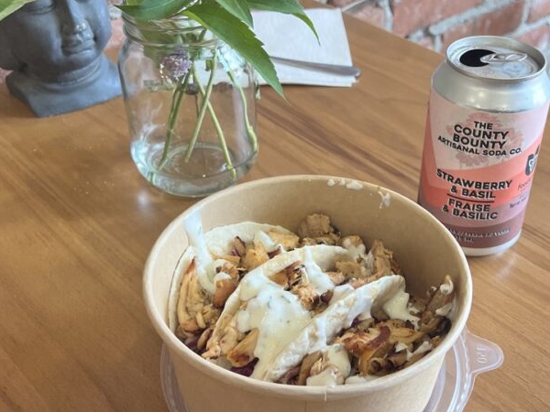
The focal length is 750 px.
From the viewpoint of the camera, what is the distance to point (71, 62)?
2.14 feet

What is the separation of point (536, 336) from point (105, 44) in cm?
45

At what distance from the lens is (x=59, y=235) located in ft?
1.82

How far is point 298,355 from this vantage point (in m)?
0.37

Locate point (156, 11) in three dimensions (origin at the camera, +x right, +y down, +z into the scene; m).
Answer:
(-0.06, -0.11, 0.42)

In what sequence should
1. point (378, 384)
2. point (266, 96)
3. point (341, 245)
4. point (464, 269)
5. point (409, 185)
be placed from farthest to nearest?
point (266, 96) > point (409, 185) > point (341, 245) > point (464, 269) > point (378, 384)

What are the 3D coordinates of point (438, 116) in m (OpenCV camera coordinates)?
(0.10, -0.06, 0.47)

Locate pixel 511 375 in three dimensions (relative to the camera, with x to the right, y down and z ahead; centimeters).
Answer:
(14, 10, 43)

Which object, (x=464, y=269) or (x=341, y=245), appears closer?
(x=464, y=269)

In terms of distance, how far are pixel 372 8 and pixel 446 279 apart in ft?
2.41

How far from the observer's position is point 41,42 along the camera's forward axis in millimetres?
625

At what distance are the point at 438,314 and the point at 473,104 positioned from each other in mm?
133

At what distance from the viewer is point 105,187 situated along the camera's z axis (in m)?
0.60

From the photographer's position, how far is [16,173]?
62 centimetres

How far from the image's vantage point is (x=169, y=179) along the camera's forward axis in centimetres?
59

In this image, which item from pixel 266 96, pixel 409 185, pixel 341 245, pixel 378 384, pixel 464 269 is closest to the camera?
pixel 378 384

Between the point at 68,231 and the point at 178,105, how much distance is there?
0.12 meters

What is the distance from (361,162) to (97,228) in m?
0.22

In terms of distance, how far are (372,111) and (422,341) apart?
33cm

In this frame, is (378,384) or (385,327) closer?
(378,384)

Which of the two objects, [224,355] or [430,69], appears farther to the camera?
[430,69]

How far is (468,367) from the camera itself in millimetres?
437

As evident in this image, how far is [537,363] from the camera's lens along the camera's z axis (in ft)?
1.45
